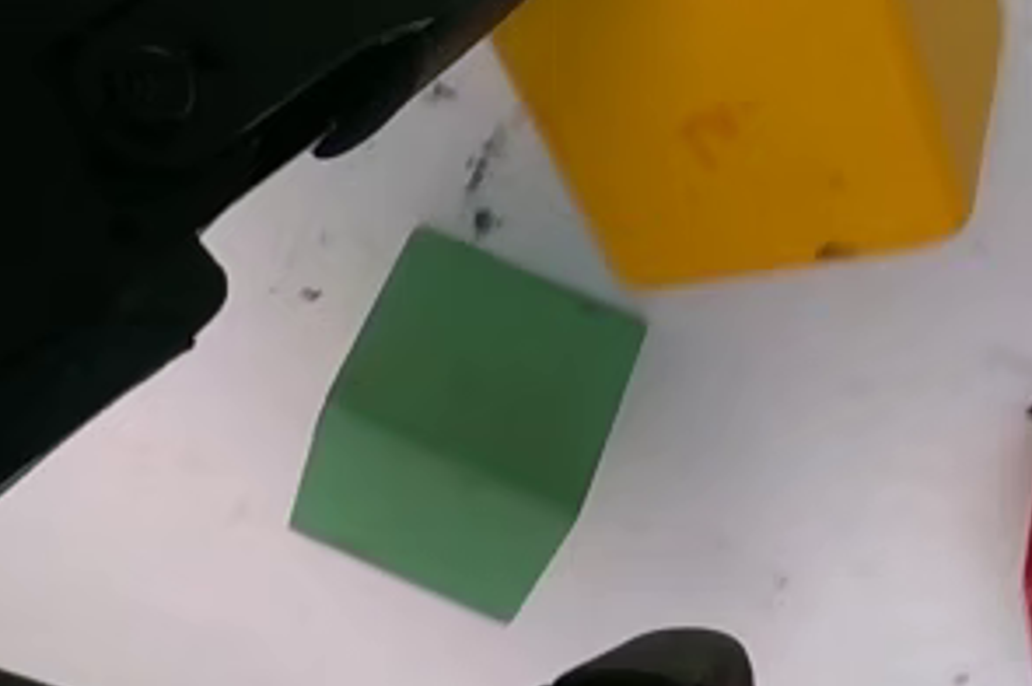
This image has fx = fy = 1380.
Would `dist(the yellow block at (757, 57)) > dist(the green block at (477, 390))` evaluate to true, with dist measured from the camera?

no

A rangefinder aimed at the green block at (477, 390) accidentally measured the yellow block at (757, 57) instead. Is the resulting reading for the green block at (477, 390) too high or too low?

too low

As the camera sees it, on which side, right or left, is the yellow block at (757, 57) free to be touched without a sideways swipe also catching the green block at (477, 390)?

right

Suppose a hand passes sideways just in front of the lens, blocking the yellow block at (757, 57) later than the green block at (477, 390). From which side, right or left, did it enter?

left

